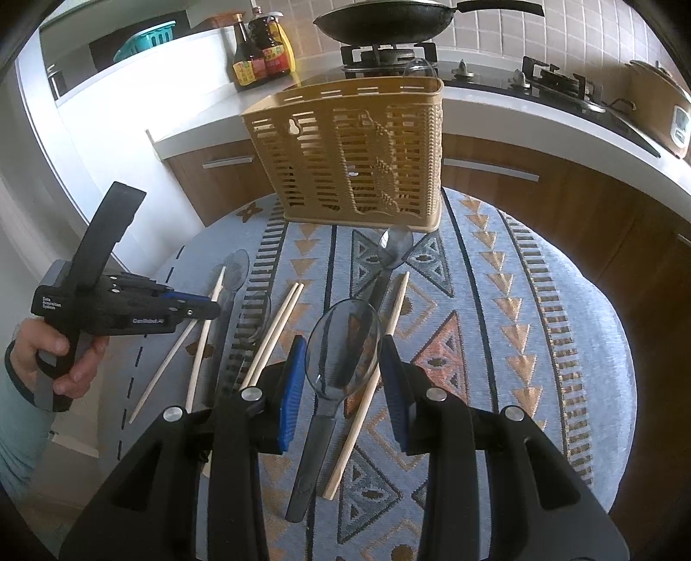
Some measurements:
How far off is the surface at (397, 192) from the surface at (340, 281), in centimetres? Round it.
Roughly 10 cm.
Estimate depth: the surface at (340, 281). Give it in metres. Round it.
Roughly 0.25 m.
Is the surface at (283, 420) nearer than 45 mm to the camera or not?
No.
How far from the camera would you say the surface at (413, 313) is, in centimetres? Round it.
Roughly 21 cm.
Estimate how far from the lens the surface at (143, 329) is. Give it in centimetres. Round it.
Roughly 14 cm.
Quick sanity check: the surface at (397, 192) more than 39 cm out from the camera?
No.
